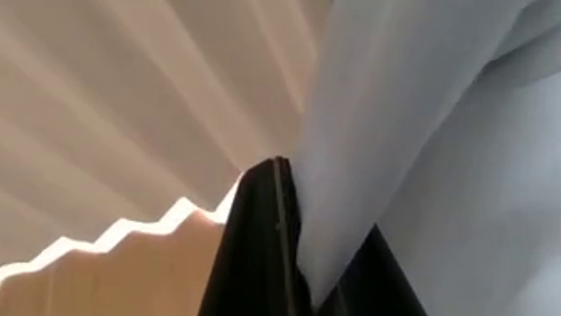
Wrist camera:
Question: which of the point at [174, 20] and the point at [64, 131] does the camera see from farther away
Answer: Of the point at [174, 20] and the point at [64, 131], the one farther from the camera is the point at [64, 131].

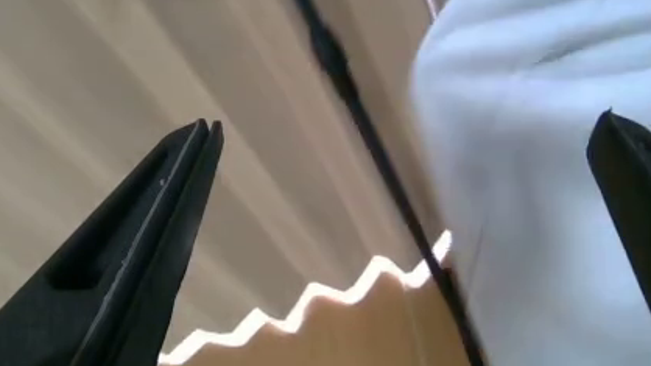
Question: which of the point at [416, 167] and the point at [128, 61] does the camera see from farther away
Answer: Of the point at [416, 167] and the point at [128, 61], the one farther from the camera is the point at [416, 167].

